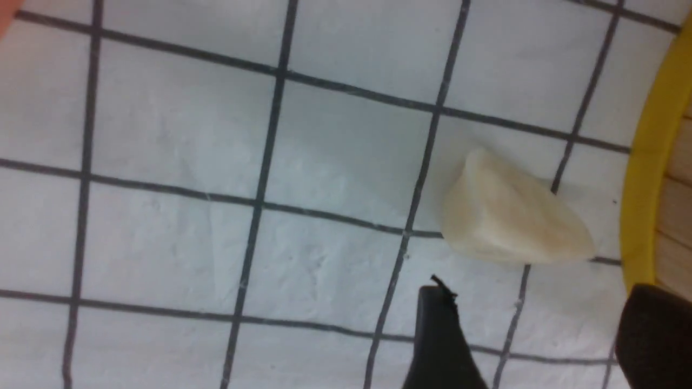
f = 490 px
In this image, the depth of pixel (78, 129) is roughly 5 in.
Pixel (86, 174) sits 5 in from the camera.
Along the camera's viewing axis, pixel (294, 60) is 6 in out.
The camera's distance to pixel (181, 210) comes out to 6 in.
Pixel (74, 260) lies at roughly 6 in from the camera.
